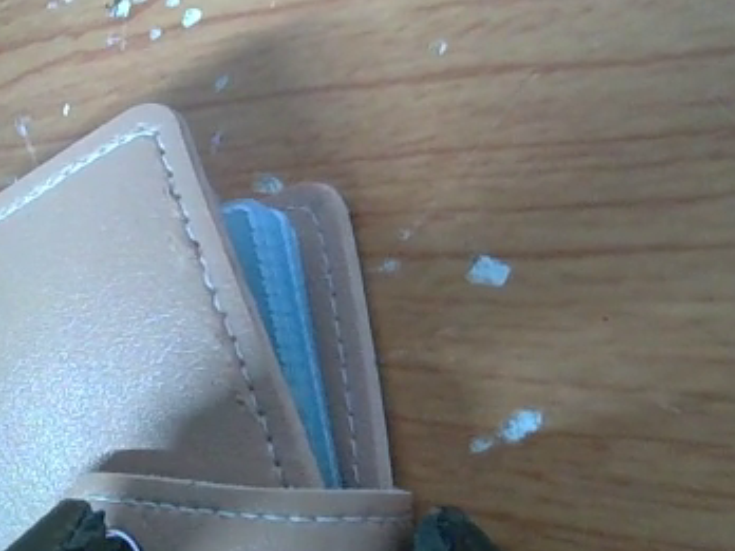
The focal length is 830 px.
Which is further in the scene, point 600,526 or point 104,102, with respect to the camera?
point 104,102

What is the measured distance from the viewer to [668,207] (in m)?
0.090

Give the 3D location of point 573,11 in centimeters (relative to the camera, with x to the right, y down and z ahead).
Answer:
(2.3, -2.9, 9.5)

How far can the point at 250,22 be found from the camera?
119mm

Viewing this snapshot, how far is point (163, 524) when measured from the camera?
0.092 meters

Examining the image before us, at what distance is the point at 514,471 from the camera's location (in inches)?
3.80

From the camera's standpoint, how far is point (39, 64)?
0.144 meters

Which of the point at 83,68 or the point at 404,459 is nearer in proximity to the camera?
the point at 404,459

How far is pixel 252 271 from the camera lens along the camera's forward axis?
102 millimetres

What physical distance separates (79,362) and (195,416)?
0.064 feet

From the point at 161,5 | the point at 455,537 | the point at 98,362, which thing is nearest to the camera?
the point at 455,537

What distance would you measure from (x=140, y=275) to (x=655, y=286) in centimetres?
5.8

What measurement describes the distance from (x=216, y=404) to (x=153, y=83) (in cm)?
5.9

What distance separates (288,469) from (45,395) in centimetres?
3.8

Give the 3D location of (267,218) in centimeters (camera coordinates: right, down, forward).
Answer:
(-1.3, -0.7, 10.4)

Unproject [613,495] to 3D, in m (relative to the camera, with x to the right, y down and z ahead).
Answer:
(0.025, 0.023, 0.091)

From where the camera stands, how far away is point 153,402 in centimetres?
9.9

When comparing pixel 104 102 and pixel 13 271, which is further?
pixel 104 102

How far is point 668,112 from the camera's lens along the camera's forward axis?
0.090 m

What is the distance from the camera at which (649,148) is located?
0.091 meters

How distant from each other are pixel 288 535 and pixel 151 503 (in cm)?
1.8

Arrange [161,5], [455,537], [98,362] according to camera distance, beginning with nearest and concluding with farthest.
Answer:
1. [455,537]
2. [98,362]
3. [161,5]

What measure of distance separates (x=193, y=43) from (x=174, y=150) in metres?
0.033
